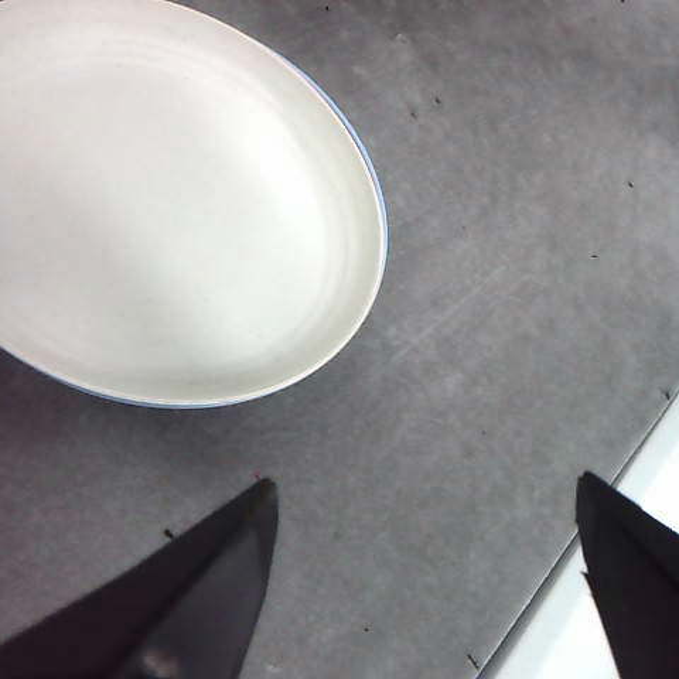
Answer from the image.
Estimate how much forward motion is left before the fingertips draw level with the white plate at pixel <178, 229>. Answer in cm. 19.2 cm.
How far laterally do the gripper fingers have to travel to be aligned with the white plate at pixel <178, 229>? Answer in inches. Left: 4.6 in.
